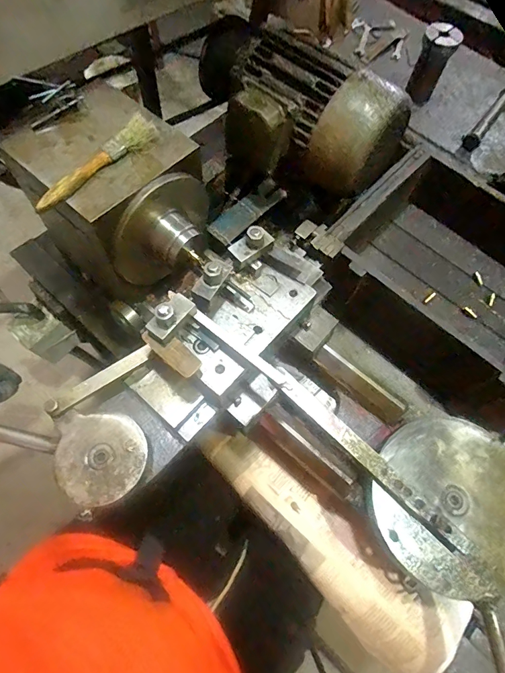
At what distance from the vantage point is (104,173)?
0.399m

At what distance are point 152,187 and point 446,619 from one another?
61.9 centimetres

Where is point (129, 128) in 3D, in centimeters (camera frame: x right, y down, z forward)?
(-13.3, -22.6, 41.1)

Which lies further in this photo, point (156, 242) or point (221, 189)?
point (221, 189)

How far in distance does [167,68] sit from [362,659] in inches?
101.35

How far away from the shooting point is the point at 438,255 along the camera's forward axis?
0.712m

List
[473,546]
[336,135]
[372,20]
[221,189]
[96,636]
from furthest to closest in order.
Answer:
[372,20] → [221,189] → [336,135] → [473,546] → [96,636]

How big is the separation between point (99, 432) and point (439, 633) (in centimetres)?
47.7

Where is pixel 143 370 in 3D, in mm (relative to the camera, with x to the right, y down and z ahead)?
(-135, 42, 468)

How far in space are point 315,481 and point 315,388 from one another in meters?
0.221

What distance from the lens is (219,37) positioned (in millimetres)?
636

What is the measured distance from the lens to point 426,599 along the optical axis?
473 mm

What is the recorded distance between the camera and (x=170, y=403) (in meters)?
0.442

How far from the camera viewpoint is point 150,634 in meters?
0.323

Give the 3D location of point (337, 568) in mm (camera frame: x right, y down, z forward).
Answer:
(112, 305, 497)

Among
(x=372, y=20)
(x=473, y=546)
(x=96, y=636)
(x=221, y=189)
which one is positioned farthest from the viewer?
(x=372, y=20)

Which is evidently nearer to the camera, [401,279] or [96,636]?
[96,636]

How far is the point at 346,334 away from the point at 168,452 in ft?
1.230

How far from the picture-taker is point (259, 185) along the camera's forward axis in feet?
2.255

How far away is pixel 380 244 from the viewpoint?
719 mm

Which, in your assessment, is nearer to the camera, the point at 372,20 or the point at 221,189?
the point at 221,189

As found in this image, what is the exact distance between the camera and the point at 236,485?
546 mm

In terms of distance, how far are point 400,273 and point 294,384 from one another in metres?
0.361
